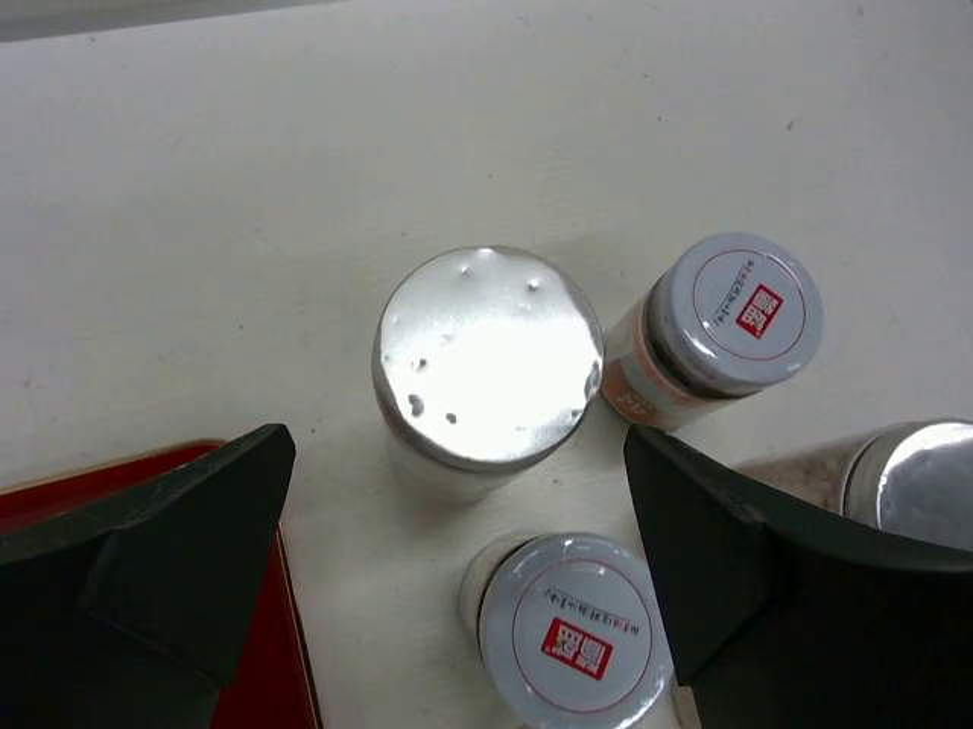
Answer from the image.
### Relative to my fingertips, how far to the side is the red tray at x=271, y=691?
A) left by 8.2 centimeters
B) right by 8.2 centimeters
A)

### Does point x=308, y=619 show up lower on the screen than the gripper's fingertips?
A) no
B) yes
B)

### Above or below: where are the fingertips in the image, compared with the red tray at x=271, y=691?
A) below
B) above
B)

